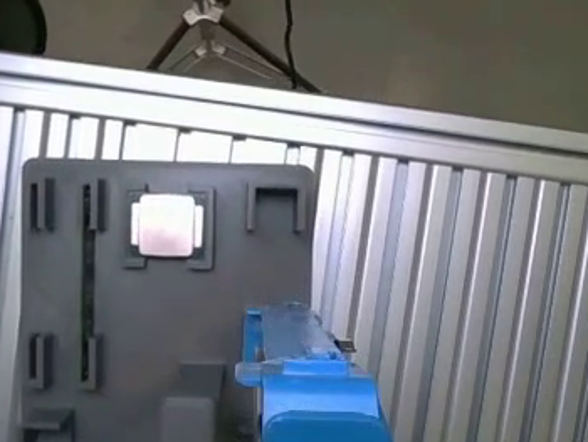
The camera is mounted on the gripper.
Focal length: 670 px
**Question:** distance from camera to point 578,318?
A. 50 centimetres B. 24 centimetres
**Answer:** A

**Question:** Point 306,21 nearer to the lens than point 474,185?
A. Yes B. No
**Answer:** B

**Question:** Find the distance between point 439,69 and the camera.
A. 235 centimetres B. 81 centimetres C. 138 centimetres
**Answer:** C

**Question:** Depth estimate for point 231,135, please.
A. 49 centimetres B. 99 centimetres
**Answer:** A

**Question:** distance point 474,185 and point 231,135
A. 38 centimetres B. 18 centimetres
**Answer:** B

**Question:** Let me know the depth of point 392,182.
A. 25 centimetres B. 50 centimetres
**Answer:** B

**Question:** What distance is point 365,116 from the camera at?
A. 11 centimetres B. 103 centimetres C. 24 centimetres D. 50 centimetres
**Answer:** D

